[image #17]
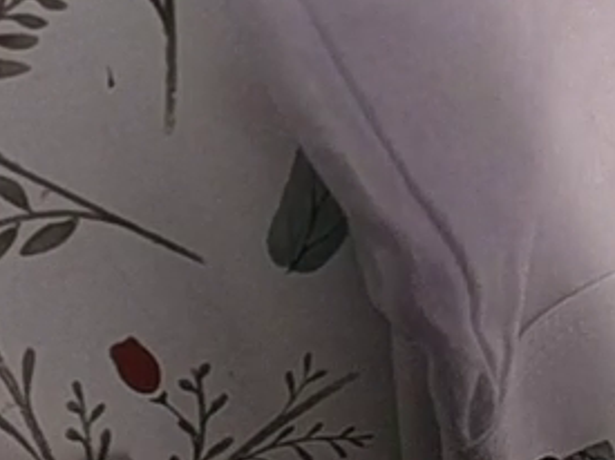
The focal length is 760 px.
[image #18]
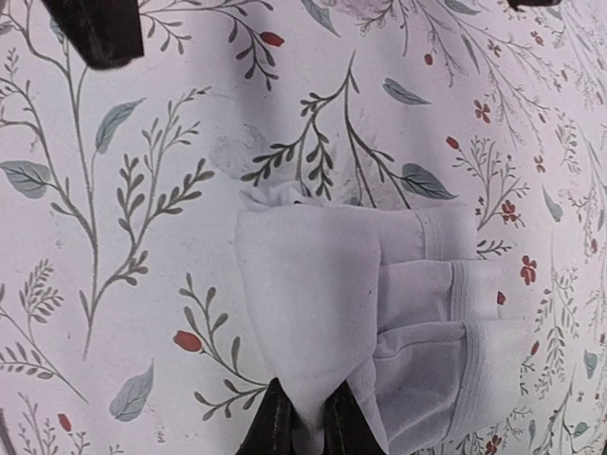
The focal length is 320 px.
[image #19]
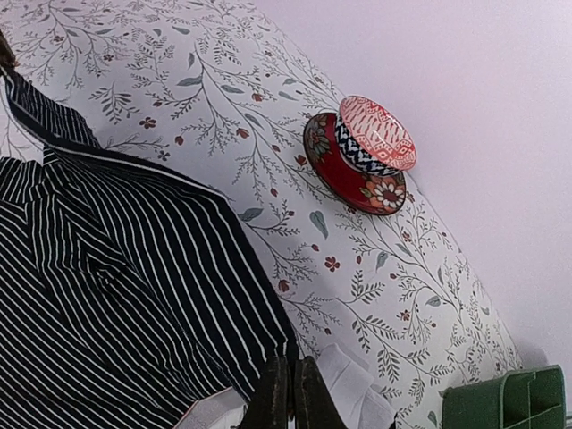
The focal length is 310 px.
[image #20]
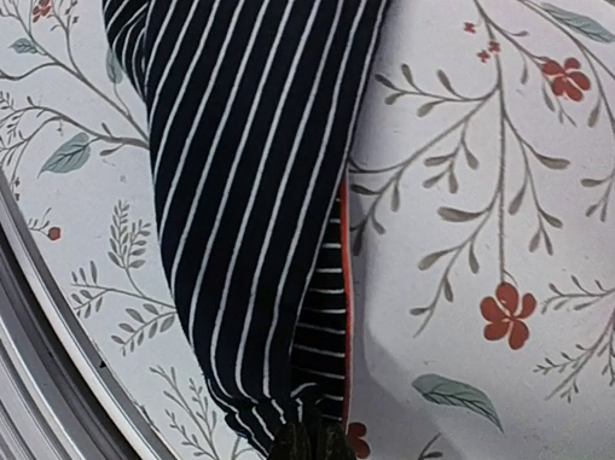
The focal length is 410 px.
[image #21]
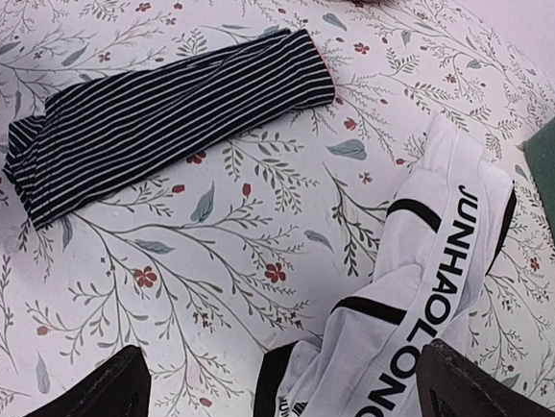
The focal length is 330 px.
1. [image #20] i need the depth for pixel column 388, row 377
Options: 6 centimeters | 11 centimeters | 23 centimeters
11 centimeters
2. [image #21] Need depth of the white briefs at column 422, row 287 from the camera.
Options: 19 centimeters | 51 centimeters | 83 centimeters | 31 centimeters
19 centimeters
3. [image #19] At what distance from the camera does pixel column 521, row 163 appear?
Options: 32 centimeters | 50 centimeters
32 centimeters
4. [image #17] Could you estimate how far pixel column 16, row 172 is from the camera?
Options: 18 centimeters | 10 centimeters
10 centimeters
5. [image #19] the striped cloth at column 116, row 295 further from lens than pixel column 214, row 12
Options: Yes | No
No
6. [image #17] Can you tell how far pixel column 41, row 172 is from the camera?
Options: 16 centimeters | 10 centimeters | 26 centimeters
10 centimeters
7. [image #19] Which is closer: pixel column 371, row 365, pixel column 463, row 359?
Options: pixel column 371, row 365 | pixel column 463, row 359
pixel column 371, row 365
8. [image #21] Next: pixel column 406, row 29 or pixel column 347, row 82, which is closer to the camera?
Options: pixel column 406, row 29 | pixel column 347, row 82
pixel column 347, row 82
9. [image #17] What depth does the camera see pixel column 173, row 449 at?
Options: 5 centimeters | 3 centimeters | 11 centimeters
11 centimeters
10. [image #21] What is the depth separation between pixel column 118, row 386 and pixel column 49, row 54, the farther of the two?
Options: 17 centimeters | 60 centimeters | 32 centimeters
17 centimeters
